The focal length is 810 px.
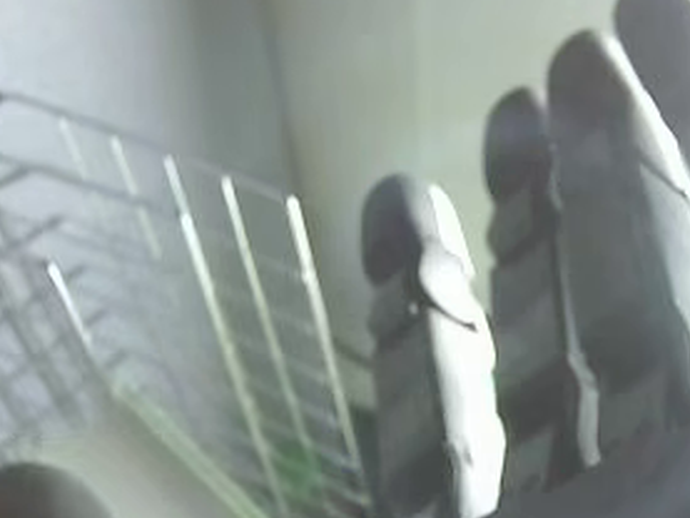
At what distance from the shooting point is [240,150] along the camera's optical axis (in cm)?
47.7

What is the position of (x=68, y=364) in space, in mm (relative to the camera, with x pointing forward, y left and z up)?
(396, 121, -49)

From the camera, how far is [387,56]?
18.25 inches

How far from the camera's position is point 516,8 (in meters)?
0.417

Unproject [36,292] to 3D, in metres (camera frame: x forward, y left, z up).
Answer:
(0.382, 0.128, -0.016)

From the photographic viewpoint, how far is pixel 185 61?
1.413ft

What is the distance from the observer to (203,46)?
43.9 cm

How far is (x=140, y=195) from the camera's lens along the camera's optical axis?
0.423m

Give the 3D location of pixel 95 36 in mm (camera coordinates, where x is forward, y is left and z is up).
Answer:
(387, 102, 94)

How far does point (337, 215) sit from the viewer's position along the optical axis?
53.6cm

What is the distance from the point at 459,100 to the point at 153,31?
6.13 inches

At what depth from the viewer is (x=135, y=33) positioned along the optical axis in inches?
15.90

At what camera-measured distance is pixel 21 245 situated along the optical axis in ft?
1.242
